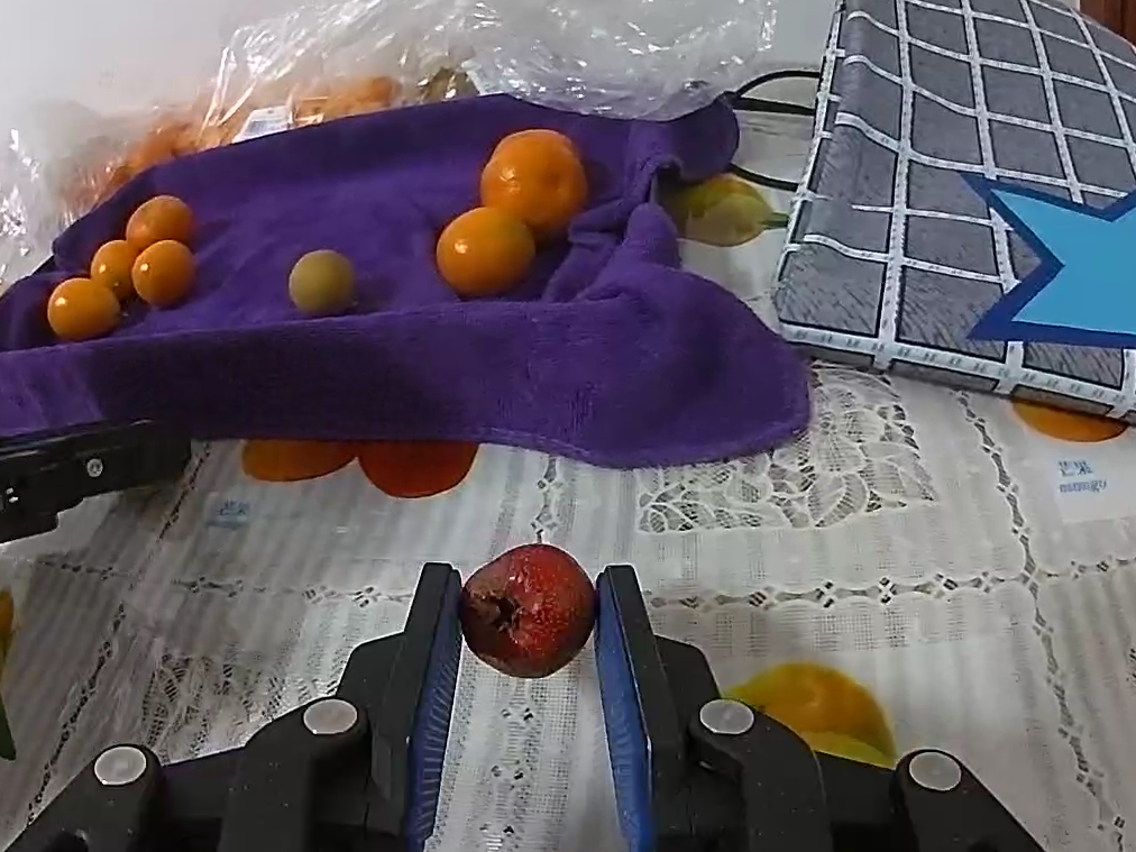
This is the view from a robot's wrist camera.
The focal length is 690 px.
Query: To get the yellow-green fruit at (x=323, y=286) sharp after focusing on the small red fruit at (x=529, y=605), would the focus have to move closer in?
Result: No.
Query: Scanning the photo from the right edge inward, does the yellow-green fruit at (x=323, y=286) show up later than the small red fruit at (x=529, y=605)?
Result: Yes.
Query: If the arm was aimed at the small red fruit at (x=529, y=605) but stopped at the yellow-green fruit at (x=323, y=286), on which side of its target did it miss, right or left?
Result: Left.
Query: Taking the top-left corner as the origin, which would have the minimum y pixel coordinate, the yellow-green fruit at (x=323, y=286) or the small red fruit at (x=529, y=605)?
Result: The yellow-green fruit.
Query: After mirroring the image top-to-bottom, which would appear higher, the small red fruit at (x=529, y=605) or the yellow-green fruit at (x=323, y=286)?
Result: The small red fruit.
